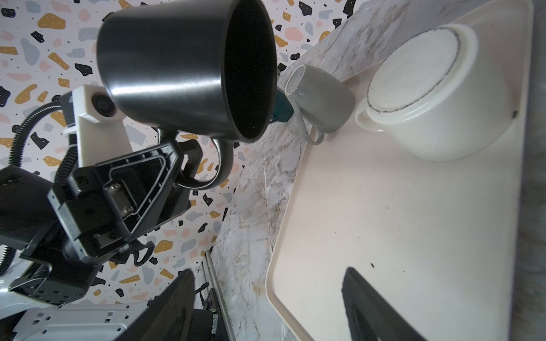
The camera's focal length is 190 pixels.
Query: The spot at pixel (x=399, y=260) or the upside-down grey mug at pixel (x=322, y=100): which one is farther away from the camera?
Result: upside-down grey mug at pixel (x=322, y=100)
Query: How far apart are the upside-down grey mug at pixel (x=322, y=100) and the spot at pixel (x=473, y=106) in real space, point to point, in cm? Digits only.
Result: 18.6
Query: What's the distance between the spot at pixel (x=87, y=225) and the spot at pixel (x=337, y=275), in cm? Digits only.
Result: 25.5
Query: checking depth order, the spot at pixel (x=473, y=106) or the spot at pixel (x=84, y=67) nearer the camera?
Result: spot at pixel (x=473, y=106)
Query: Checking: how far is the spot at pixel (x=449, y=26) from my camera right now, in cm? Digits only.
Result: 14.6
